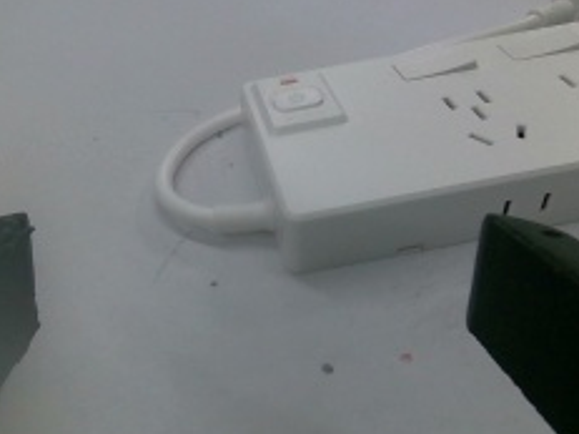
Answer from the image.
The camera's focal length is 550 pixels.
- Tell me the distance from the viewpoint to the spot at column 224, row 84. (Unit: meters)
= 0.274
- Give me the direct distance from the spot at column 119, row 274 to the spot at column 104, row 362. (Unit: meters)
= 0.035
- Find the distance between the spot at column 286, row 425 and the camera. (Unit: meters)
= 0.143
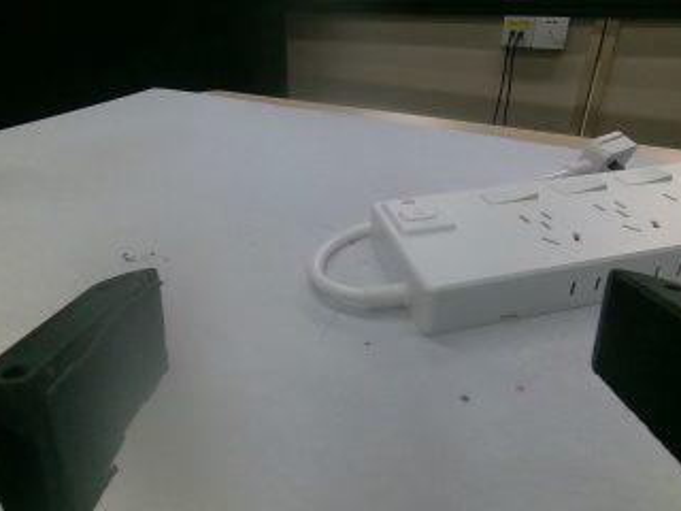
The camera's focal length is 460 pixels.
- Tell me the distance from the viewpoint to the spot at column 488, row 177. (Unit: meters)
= 0.343
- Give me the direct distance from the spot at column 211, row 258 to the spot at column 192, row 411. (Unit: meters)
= 0.109
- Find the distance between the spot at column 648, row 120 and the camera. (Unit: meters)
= 1.267
